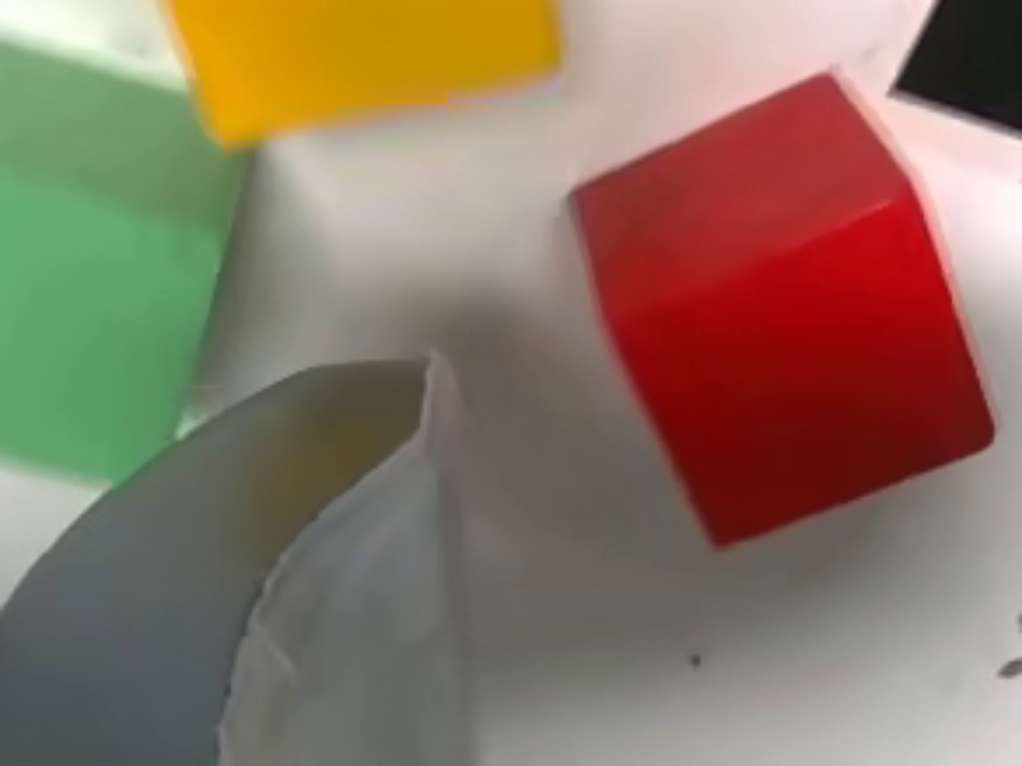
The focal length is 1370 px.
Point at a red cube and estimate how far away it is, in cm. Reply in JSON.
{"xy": [764, 253], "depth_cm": 15.8}
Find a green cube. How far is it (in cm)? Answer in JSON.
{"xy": [54, 197], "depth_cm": 15.4}
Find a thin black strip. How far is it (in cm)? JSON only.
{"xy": [1013, 57], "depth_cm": 18.5}
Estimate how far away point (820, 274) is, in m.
0.158
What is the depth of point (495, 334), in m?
0.210
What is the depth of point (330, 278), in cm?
20.4
